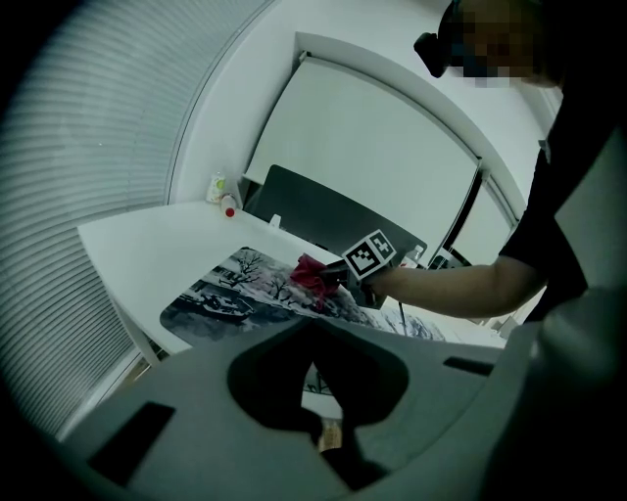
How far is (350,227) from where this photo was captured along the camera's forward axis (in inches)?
24.66

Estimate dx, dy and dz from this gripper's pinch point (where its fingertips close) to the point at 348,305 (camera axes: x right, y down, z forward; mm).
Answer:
(89, 103, 270)

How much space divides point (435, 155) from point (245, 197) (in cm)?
127.0

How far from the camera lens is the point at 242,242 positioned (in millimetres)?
427

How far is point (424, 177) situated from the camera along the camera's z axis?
680 mm

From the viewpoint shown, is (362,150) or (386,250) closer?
(386,250)

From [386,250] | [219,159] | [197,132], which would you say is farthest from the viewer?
[219,159]

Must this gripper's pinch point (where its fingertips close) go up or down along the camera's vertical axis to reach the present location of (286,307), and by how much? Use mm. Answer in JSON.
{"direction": "down", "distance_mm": 67}

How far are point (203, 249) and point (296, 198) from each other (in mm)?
414

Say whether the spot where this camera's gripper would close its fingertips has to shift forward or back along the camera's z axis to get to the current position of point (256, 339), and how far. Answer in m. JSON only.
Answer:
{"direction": "back", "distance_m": 0.038}

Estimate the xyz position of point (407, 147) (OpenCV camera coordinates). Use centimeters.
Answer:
(51.7, -55.3, 63.6)

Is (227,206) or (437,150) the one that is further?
(437,150)

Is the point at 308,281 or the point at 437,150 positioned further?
the point at 437,150

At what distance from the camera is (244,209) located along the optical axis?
107.6cm

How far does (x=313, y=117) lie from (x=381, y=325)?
3.148ft

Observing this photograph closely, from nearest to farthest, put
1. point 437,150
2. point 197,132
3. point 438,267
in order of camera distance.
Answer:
1. point 197,132
2. point 437,150
3. point 438,267

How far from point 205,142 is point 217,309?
0.615 meters

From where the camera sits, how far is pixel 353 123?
0.626 metres

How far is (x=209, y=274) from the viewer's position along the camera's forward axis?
10.30 inches

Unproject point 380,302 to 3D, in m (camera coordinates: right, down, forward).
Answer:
(0.159, 0.129, 0.318)

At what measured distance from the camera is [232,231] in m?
0.457

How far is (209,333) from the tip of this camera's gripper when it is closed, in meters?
0.179

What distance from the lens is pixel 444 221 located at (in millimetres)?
751

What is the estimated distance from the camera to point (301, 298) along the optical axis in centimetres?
32.8

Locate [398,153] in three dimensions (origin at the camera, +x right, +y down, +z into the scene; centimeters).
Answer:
(46.3, -51.5, 65.4)

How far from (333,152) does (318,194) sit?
305 millimetres

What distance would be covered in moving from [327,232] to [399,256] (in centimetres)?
36.2
